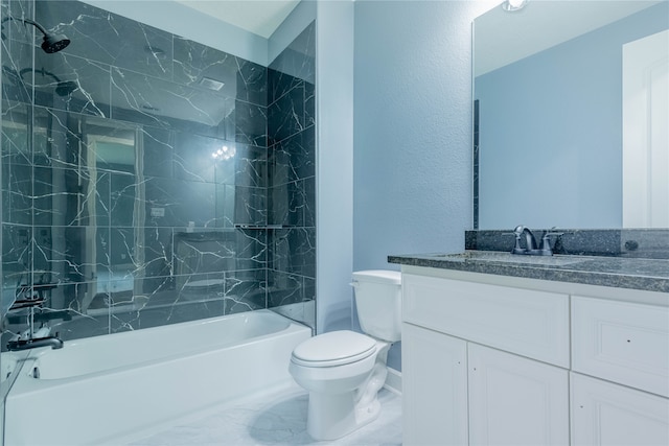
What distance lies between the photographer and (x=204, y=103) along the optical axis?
2455 millimetres

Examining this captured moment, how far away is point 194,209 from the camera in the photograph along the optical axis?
2400mm

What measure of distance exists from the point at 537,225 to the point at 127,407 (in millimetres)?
2118

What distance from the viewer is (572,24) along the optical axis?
127cm

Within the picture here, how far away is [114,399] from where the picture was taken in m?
1.50

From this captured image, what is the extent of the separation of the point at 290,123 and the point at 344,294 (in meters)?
1.42

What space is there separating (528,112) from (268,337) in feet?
6.30

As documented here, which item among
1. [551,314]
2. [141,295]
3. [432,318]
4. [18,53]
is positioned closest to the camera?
[551,314]

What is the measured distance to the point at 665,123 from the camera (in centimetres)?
105

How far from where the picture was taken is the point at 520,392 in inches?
34.1

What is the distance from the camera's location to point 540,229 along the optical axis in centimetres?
133

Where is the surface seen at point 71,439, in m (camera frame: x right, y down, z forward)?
(-1.19, 0.98, 1.39)

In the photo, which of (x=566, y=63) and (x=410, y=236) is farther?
(x=410, y=236)

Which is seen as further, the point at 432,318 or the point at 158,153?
the point at 158,153

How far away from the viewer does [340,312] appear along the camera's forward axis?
229 cm

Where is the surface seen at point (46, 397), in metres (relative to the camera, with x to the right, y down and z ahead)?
(-1.25, 0.76, 1.34)

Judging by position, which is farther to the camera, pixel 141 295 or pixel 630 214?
pixel 141 295

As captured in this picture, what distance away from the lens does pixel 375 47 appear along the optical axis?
2166 mm

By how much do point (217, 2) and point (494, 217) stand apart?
2.46m

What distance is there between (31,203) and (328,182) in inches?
69.7

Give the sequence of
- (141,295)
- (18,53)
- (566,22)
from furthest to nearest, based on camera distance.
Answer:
(141,295), (18,53), (566,22)

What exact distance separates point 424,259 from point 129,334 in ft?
6.80

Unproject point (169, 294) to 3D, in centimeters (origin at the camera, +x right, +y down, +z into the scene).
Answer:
(-123, 53, 231)
